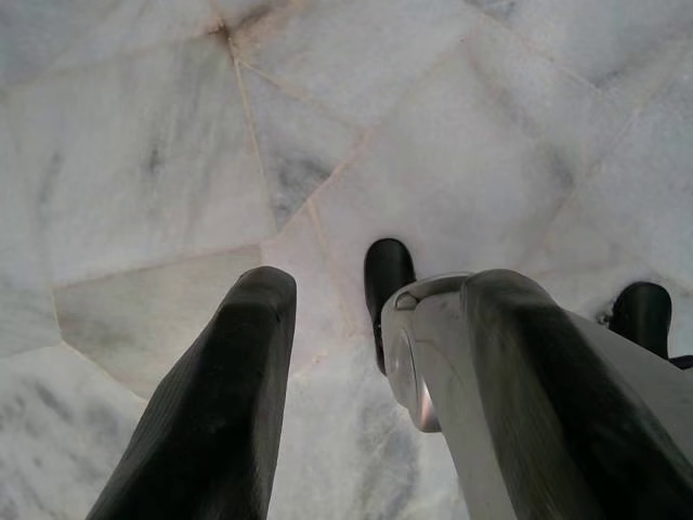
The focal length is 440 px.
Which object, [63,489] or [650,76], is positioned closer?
[650,76]

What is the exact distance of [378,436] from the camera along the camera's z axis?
25.19 inches

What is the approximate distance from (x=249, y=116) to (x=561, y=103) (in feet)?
1.423

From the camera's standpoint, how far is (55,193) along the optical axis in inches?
25.88

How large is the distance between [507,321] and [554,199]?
0.596 m

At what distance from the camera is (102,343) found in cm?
66.1

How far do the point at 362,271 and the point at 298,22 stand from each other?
1.186ft

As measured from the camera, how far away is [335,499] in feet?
2.137

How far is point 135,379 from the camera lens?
0.659m

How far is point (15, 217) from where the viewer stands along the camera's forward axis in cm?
66.5

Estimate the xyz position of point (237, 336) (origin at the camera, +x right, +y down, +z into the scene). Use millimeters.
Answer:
(-18, 12, 69)

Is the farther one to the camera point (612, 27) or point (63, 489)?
point (63, 489)

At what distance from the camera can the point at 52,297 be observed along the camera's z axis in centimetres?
66.5

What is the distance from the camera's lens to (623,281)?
608mm

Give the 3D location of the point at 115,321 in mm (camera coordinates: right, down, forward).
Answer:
(-353, 90, 658)

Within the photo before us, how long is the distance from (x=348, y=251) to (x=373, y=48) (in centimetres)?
28.6

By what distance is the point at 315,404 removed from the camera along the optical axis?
644 mm

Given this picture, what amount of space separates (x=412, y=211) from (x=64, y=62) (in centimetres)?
55.6

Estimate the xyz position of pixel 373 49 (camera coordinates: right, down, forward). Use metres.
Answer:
(0.030, -0.295, 0.611)

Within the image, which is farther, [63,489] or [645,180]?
[63,489]

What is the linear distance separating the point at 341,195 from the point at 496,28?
0.311 m
